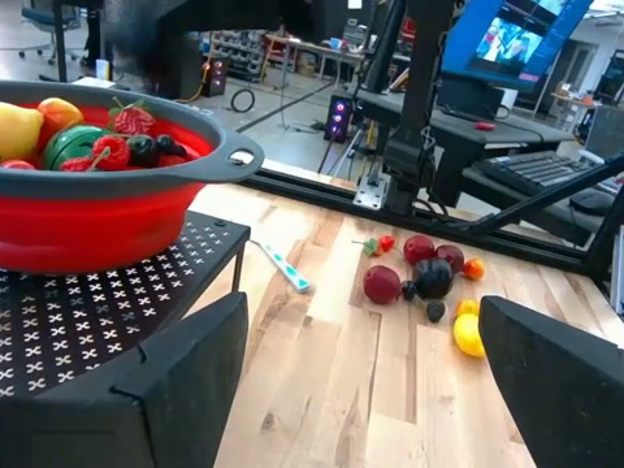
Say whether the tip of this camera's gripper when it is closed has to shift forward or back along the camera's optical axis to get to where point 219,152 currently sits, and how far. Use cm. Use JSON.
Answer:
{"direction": "forward", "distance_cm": 13.8}

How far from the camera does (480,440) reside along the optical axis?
346 mm

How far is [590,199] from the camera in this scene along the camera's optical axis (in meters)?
0.743

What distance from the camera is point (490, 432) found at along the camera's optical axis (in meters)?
0.354

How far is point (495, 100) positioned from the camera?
102.5 cm

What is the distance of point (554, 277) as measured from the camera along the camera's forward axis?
0.625 metres

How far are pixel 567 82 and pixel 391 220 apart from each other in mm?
4052

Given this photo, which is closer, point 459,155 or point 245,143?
point 245,143

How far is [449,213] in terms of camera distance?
712 millimetres

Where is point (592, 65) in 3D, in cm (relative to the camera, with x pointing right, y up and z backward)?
(247.4, 148.7, -360.3)

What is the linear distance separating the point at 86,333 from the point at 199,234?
0.361 ft

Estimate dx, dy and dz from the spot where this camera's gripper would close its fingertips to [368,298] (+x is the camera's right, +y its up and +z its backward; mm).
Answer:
(53, -56, -386)

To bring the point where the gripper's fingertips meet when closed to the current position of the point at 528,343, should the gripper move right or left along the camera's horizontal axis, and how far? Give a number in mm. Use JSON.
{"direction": "right", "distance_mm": 30}

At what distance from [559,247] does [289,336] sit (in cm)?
52.4

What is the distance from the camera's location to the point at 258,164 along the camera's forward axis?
0.808 ft

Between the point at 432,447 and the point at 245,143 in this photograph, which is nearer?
the point at 245,143

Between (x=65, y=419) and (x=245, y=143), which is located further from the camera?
(x=245, y=143)

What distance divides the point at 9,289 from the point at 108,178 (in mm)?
95

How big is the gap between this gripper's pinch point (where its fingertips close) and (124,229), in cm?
17.1

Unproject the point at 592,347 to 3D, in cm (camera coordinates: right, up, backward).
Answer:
(5.0, -2.0, -7.2)

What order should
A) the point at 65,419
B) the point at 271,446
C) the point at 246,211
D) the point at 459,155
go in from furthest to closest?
the point at 459,155, the point at 246,211, the point at 271,446, the point at 65,419

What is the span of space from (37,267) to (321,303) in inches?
10.91

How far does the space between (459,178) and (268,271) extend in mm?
498

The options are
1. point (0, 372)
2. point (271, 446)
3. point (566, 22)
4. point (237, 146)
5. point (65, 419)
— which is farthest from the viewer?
point (566, 22)

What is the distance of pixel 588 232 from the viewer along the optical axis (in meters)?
0.711

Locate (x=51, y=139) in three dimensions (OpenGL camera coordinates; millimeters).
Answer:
(-165, 60, -271)

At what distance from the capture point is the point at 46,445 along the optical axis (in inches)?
1.65
